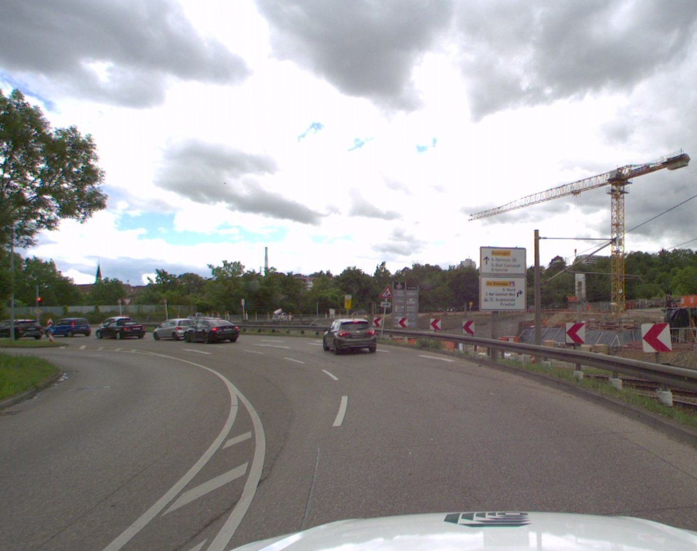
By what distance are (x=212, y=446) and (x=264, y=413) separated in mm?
2250

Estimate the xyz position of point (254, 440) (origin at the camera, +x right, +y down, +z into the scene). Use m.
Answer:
(-1.18, 2.20, 7.26)

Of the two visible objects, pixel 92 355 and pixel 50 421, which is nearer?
pixel 50 421

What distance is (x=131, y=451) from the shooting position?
7.26 metres

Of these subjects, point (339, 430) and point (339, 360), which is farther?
point (339, 360)

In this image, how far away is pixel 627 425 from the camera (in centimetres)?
606

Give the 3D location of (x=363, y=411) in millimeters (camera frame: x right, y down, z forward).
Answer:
(295, 2254, 8700)

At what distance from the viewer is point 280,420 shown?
27.5 ft

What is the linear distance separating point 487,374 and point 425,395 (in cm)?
376

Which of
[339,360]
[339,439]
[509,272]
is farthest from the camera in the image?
[339,360]

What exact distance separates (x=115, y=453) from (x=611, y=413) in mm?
6744

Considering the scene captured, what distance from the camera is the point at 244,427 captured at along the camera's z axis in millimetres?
8211

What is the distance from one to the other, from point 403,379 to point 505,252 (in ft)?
24.5

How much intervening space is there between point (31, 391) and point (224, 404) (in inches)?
252

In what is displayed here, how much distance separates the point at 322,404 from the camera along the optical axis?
9.66 metres

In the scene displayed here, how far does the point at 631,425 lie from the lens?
238 inches

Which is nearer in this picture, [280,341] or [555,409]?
[555,409]

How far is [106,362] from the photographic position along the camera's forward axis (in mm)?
25120

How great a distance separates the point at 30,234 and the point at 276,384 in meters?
14.6

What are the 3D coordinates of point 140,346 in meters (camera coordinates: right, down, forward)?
(-12.31, 4.54, 36.23)

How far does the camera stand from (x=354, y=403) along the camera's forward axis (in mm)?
9484

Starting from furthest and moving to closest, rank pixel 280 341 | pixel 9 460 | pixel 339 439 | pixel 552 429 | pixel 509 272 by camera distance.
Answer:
pixel 280 341 → pixel 509 272 → pixel 9 460 → pixel 339 439 → pixel 552 429

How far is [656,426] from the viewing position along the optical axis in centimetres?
579
